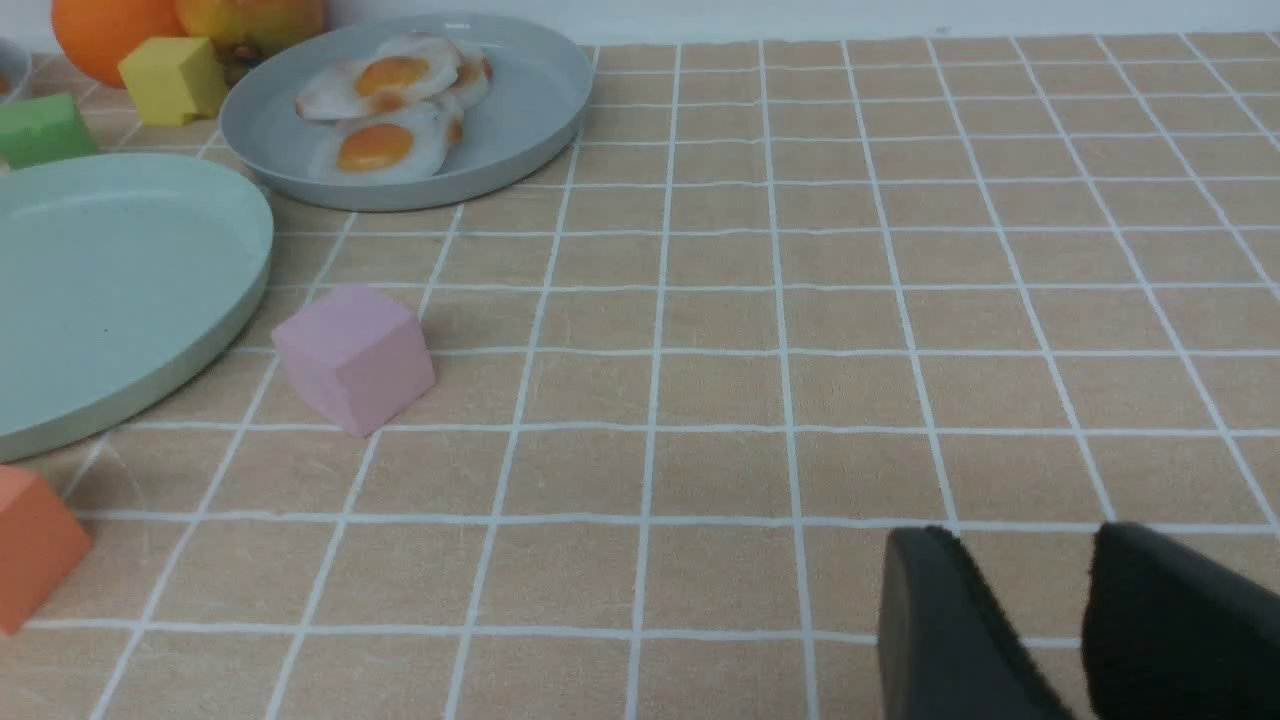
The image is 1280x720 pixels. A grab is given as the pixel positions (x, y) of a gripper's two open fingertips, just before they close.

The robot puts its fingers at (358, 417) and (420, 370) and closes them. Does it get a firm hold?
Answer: No

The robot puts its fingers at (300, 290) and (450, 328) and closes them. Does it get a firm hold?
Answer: No

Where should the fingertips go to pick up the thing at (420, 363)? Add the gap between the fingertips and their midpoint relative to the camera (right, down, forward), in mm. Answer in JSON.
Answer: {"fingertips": [[275, 363], [436, 412]], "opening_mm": 70, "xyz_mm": [-109, 4, 323]}

